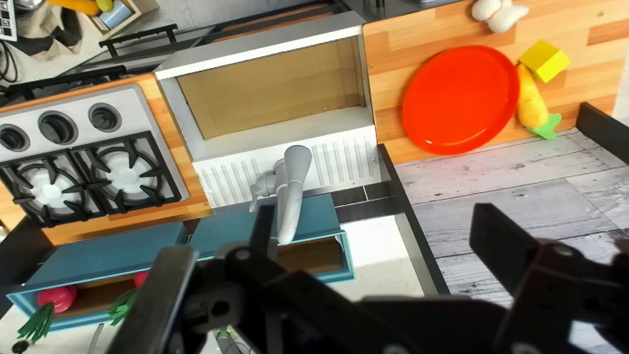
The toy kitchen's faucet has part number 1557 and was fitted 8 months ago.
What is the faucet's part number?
1557
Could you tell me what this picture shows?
A robot gripper is over a toy kitchen with a stove, a sink with a grey faucet, blue drawers, and a wooden counter holding a red plate and toy food.
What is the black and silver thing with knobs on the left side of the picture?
A toy gas stove
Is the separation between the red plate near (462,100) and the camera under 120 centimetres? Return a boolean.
true
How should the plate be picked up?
Grip it by the rim
